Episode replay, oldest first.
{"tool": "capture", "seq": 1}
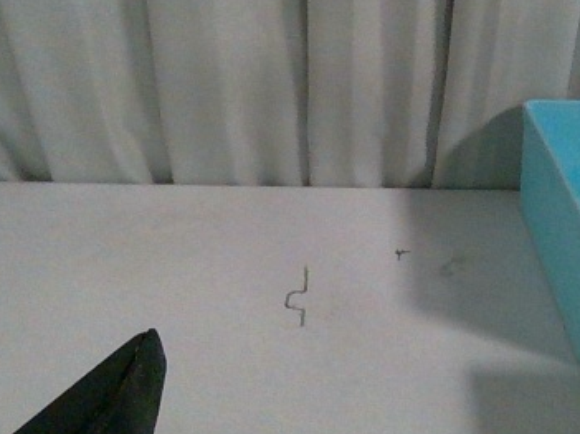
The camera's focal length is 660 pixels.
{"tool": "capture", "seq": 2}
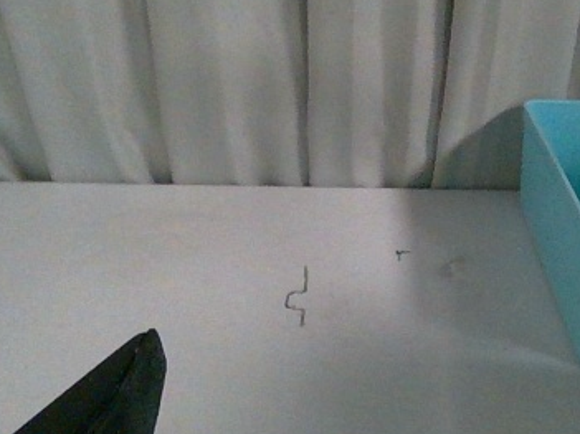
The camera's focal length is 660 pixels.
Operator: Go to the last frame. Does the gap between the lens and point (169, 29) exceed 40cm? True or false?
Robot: true
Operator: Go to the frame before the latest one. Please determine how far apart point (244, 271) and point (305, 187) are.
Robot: approximately 13.9cm
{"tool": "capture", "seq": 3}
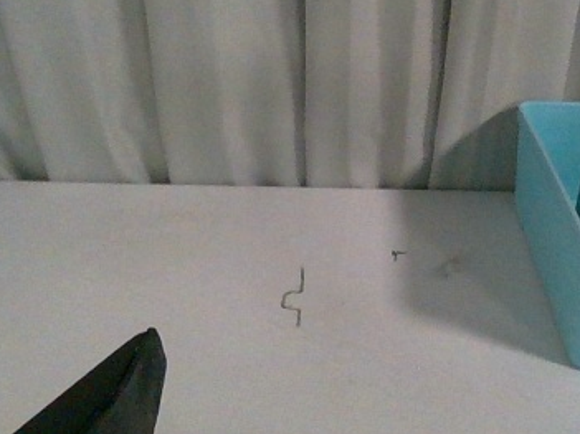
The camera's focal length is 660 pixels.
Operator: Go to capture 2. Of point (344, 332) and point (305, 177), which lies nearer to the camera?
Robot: point (344, 332)
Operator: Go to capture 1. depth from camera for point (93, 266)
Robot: approximately 56.1cm
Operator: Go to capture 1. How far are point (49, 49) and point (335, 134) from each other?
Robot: approximately 25.6cm
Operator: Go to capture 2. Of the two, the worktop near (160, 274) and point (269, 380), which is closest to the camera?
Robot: point (269, 380)
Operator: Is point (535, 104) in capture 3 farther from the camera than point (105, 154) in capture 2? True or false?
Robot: false
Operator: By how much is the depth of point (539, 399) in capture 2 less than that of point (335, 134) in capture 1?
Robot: 19.4cm
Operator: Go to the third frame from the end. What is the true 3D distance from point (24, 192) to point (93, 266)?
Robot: approximately 15.6cm
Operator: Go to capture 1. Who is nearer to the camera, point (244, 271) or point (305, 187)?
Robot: point (244, 271)
